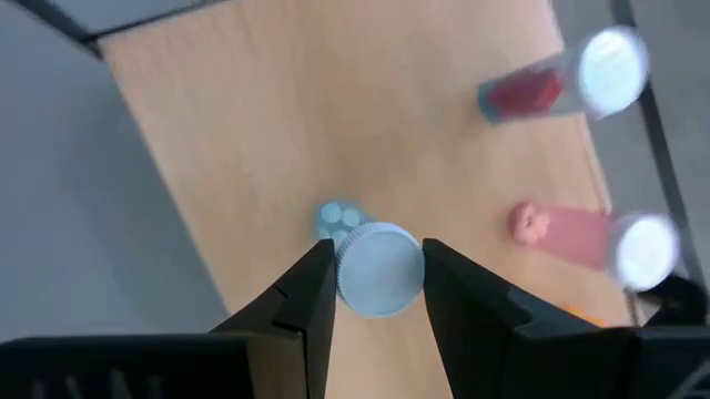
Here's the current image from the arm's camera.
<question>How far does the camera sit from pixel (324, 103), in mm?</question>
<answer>It's roughly 156 mm from the lens.</answer>
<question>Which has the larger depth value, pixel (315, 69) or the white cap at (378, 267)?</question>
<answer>Pixel (315, 69) is the farther one.</answer>
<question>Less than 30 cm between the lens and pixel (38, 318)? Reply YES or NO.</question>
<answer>YES.</answer>
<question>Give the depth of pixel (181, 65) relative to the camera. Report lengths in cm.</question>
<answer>The camera is 14.2 cm from pixel (181, 65).</answer>
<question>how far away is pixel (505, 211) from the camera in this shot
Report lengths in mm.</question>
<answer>Looks like 180 mm.</answer>
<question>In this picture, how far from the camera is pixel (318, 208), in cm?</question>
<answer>It's about 15.8 cm away.</answer>
